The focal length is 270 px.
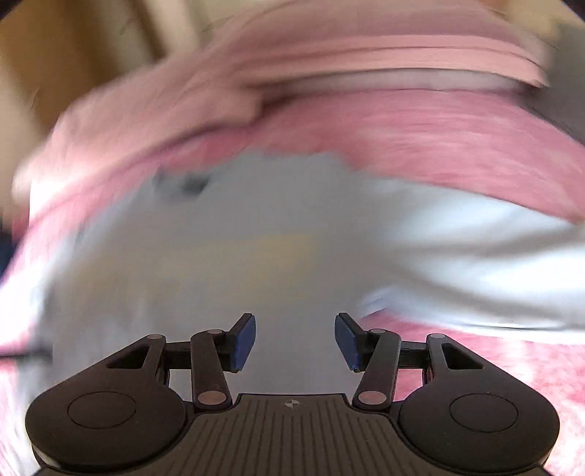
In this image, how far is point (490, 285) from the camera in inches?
8.38

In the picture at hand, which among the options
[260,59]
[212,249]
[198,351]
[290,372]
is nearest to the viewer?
[198,351]

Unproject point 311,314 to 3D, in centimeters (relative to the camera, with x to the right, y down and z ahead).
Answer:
(1.4, 5.3, 23.2)

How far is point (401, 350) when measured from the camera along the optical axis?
82 mm

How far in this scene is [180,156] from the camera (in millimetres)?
491

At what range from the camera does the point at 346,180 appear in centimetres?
34.2

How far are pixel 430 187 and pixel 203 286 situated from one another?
0.291 meters

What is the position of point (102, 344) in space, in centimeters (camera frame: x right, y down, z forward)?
(-22.4, 10.7, 24.9)

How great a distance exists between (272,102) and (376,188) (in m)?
0.330

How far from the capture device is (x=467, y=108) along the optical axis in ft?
1.351

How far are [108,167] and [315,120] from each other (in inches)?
19.37

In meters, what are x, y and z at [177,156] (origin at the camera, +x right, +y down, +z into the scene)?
(-0.236, -0.192, 0.495)

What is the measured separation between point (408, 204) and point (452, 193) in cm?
6.5

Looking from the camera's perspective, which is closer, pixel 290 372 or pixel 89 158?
pixel 290 372

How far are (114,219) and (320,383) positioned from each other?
1.410 feet

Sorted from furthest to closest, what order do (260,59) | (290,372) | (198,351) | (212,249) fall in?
(260,59) > (212,249) > (290,372) > (198,351)

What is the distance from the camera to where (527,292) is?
0.195 m

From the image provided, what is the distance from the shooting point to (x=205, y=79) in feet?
1.428

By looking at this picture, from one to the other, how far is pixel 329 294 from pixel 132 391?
203mm

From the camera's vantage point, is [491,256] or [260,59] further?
[260,59]

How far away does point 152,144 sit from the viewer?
0.497 m

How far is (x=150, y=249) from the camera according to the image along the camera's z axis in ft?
1.097

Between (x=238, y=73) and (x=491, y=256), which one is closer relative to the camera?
(x=491, y=256)
